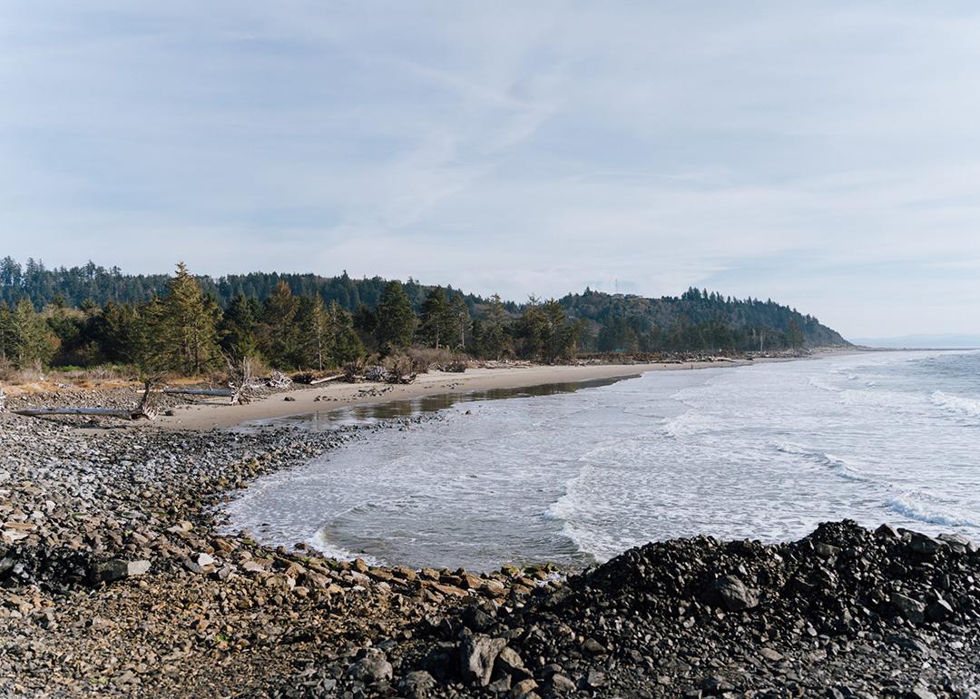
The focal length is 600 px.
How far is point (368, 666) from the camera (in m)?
4.688
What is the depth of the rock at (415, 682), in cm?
449.2
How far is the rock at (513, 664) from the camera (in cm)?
465.6
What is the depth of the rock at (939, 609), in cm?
596.9
